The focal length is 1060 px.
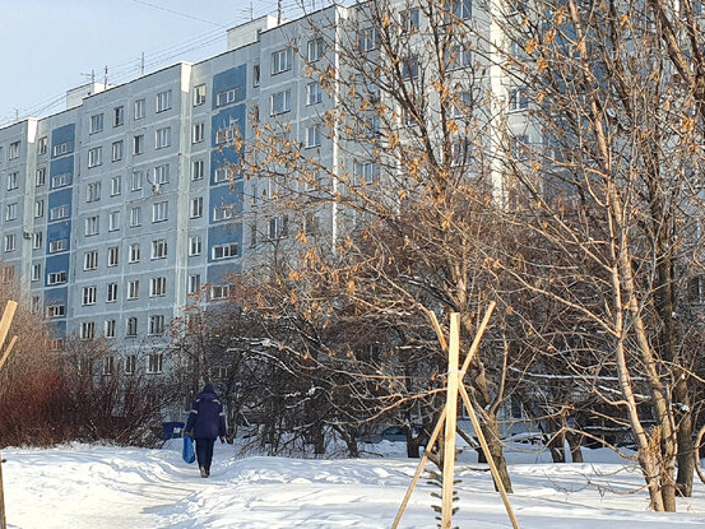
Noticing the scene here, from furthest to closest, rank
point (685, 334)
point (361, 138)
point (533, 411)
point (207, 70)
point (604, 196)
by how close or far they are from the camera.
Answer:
point (207, 70) > point (533, 411) > point (685, 334) > point (361, 138) > point (604, 196)

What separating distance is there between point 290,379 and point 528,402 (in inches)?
261

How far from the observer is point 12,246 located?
7105cm

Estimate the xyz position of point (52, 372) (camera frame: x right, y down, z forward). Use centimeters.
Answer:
(-850, 307, 2987)

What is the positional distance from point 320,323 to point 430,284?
4139 millimetres

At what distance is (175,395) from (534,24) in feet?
78.7

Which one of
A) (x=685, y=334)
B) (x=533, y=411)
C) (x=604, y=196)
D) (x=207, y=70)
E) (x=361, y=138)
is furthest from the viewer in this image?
(x=207, y=70)

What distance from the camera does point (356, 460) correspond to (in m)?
23.2

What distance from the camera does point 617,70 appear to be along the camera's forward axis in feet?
39.9

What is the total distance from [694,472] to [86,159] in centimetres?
5531

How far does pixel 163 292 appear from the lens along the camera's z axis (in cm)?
5949

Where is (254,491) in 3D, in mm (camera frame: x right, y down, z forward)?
(-1407, 3221, 15226)

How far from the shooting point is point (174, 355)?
35694mm

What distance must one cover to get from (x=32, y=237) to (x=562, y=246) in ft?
202

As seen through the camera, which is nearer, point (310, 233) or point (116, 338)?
point (310, 233)

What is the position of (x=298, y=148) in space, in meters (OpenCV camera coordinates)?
(-0.73, -1.57, 14.30)

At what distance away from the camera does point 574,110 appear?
12.0 m

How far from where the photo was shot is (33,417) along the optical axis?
92.4ft

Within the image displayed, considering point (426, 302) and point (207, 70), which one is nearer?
point (426, 302)

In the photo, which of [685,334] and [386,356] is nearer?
[685,334]

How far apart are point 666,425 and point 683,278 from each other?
13.8ft

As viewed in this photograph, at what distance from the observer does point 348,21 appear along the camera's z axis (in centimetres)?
1688

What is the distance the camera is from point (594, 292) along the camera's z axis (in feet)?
61.2
